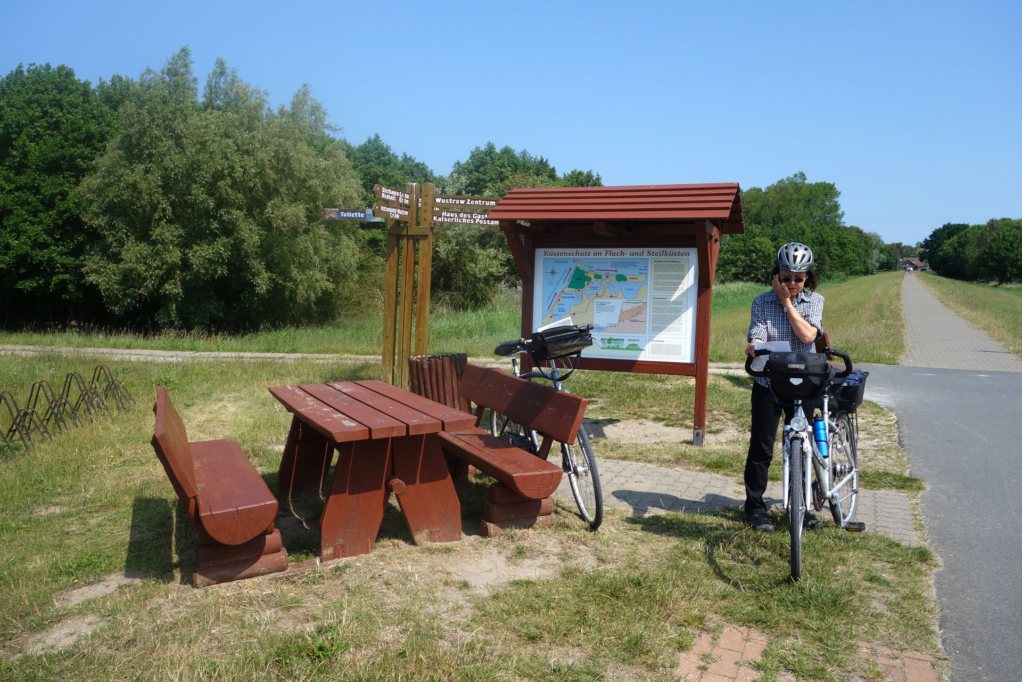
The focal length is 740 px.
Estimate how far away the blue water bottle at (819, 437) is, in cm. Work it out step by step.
Edges: (820, 418), (823, 457)
Actual span ≈ 22.5 cm
Span in the image = √((823 - 820)² + (457 - 418)²) = 39 px
Depth = focal length × actual span / span in the image = 740 × 22.5 / 39 = 426.9 cm
